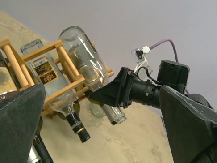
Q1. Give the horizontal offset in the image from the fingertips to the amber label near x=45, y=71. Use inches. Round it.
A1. Left: 7 inches.

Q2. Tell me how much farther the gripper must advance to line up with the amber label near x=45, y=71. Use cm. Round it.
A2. 23 centimetres.

